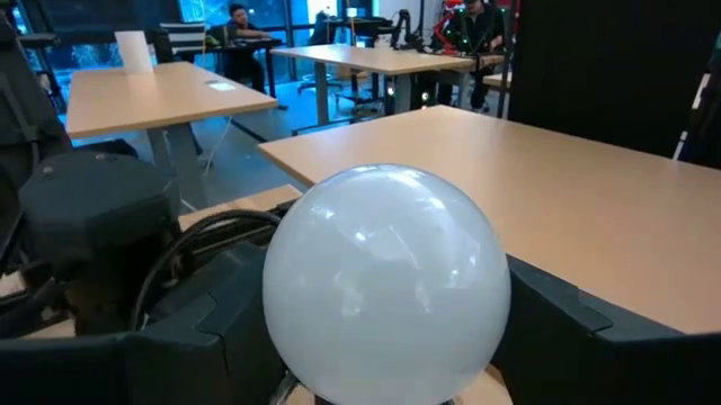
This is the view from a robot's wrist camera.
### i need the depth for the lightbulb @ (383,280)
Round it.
The depth is 7 cm.

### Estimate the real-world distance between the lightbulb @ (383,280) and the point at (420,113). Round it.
Close to 118 cm.

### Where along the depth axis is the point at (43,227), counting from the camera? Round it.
Roughly 15 cm.

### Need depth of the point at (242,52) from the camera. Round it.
Looks like 373 cm.

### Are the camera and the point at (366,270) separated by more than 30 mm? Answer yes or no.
Yes

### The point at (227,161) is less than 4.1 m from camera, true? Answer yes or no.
Yes

